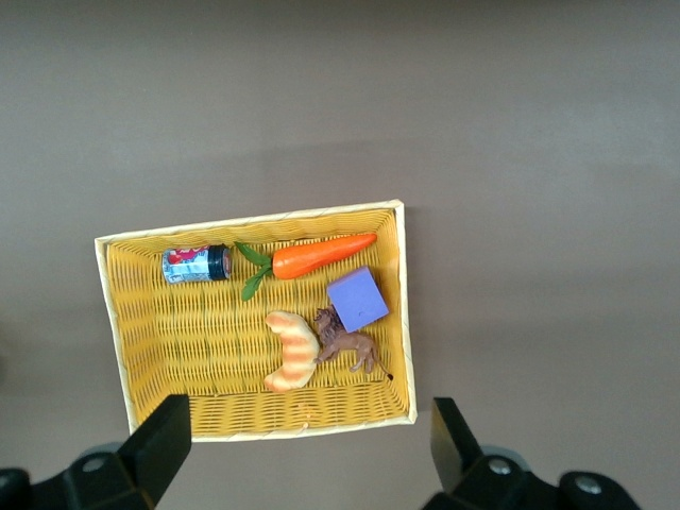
Find the distance between the point at (130, 197) and the camera. Measure in centimetres. Answer: 57.5
Camera distance of the yellow basket at (117, 319) in centimetres? Answer: 53.6
How far is the point at (474, 48) from me, looking through this camera in centimetres? Answer: 53.9
Please report the distance between the lens and the point at (169, 466). Measure in centimetres. Answer: 13.1
